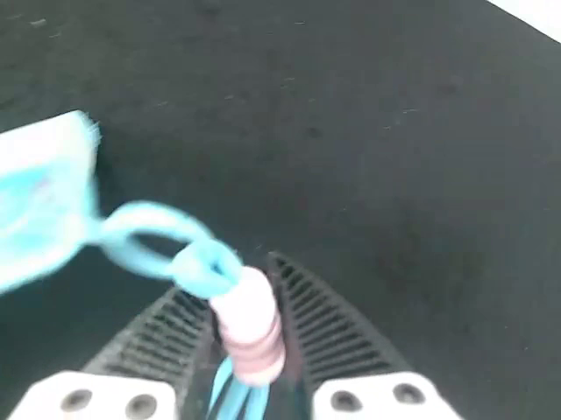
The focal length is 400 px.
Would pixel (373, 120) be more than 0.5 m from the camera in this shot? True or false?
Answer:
false
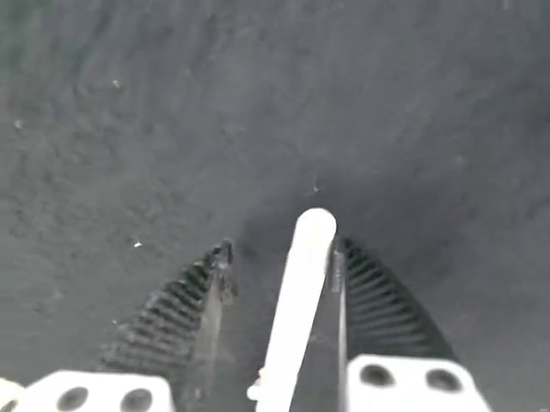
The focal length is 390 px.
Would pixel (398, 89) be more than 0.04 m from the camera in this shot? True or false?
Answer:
true
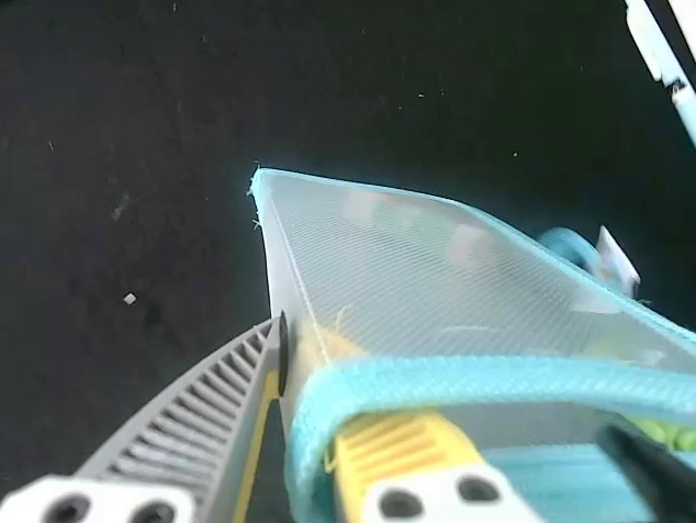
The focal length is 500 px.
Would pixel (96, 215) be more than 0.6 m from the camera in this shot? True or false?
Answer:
false
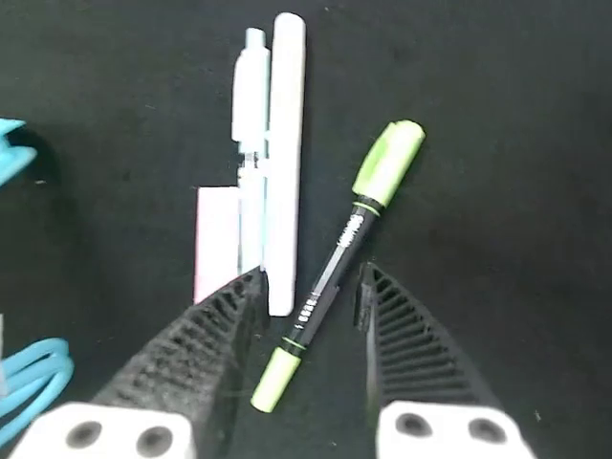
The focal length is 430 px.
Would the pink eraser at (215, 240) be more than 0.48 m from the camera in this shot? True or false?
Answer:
false
